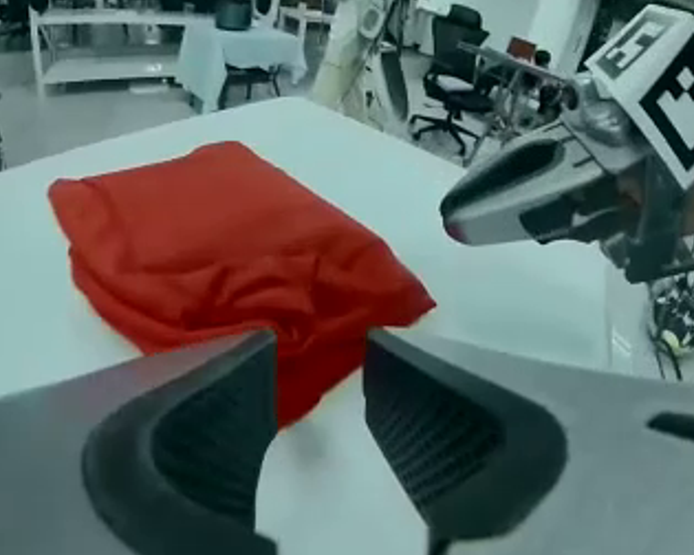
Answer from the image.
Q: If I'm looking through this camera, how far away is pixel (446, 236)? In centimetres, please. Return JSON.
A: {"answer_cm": 36.2}
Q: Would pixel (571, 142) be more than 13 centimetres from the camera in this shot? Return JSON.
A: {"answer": true}
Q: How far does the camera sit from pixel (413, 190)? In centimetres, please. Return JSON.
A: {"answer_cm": 41.6}
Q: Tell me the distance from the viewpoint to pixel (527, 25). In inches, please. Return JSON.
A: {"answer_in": 142.1}
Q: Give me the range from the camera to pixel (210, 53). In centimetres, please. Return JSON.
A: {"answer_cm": 158.3}
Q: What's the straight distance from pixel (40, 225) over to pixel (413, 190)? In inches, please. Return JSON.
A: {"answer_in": 16.4}
